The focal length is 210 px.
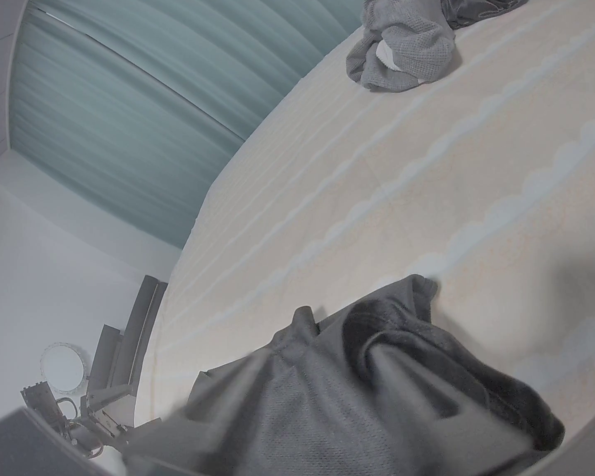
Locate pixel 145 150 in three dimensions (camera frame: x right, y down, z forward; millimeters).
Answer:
(-1236, -697, 1470)

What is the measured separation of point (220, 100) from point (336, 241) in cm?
148.4

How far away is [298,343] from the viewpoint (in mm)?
131

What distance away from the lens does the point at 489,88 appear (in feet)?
0.377

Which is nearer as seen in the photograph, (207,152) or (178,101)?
(178,101)

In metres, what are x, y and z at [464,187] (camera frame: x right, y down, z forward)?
(0.104, -0.032, 0.110)

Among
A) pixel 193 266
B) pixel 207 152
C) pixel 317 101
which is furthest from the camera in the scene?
pixel 207 152

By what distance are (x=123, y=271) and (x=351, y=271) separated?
2.700 m

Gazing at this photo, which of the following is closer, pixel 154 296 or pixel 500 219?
pixel 500 219

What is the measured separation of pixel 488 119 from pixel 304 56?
1348 mm

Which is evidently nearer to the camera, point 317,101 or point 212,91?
point 317,101

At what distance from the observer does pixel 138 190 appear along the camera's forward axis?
175.8 centimetres

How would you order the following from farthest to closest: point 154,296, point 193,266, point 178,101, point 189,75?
point 154,296 > point 178,101 > point 189,75 > point 193,266

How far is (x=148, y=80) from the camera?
1076mm

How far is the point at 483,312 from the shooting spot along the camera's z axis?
77 mm

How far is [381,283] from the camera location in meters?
0.130

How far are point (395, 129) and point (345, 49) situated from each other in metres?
0.705

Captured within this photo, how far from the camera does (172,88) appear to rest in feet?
3.754

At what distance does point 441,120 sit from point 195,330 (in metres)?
0.469

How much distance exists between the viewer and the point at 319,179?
0.847 feet

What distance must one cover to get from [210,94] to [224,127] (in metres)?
0.243

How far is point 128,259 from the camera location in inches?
76.55

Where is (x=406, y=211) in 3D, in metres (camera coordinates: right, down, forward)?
(0.076, -0.018, 0.139)
